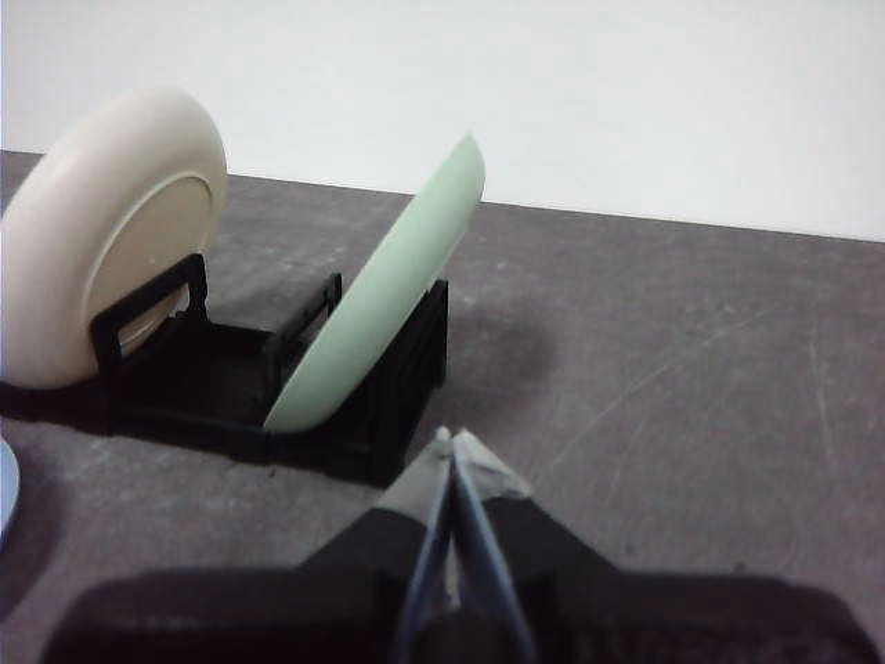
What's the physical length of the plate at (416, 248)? 0.167 m.
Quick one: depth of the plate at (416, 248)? 0.272 m.
